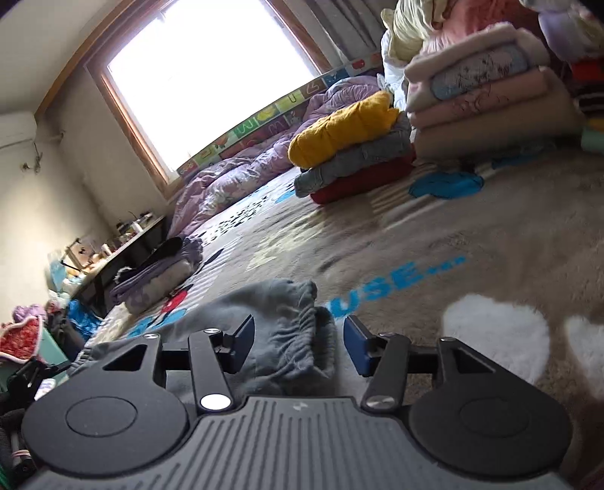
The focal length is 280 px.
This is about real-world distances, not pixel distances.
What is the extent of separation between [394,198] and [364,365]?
1.007ft

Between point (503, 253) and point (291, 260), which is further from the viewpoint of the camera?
point (291, 260)

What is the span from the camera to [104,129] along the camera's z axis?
1.76 metres

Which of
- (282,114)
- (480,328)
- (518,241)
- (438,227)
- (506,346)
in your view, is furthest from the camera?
(282,114)

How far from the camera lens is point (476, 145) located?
28.2 cm

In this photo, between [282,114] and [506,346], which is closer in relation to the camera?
[506,346]

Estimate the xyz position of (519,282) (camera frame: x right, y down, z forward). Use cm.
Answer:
(13.9, 1.7, 13.7)

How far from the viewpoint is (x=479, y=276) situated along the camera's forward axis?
0.16 meters

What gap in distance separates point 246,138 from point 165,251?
4.414 feet

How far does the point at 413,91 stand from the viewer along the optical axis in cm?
31.2

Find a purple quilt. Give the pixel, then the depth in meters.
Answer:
(234, 177), 1.549 meters

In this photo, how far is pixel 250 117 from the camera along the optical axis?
1.67 m

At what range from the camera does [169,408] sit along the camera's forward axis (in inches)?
1.98

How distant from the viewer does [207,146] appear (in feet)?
5.81

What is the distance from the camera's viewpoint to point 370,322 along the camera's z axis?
194 mm

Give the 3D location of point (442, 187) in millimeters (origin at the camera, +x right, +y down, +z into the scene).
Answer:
(174, -83, 302)

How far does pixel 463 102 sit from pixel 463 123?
29mm

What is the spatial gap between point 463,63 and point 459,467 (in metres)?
0.37
